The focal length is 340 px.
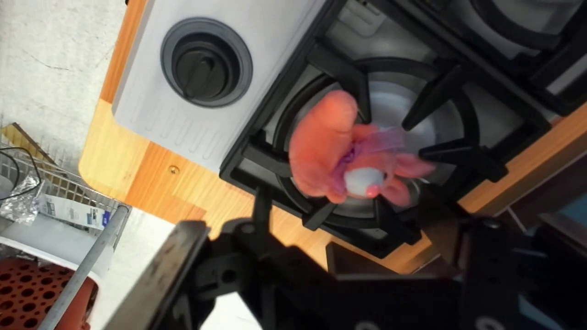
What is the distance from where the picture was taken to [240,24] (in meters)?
0.162

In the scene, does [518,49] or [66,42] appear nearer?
[518,49]

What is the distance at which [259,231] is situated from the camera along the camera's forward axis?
0.117 m

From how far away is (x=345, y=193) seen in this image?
0.546ft

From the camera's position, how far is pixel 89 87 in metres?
0.808

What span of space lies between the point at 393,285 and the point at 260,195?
124mm

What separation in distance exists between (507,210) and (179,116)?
8.78 inches

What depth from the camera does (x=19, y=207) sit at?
793 millimetres

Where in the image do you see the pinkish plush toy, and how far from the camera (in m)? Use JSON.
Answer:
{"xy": [321, 141], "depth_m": 0.161}

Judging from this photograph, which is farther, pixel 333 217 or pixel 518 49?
pixel 333 217

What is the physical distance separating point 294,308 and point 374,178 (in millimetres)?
90

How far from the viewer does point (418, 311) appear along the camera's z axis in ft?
0.273

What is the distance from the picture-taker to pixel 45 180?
821 millimetres

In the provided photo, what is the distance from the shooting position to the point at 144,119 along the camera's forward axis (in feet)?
0.645

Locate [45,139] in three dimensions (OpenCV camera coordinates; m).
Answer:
(-0.660, -0.071, 0.898)

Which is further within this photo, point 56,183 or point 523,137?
point 56,183

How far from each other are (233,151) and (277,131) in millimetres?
33

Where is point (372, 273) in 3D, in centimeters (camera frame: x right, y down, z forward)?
(6.1, 8.3, 26.0)
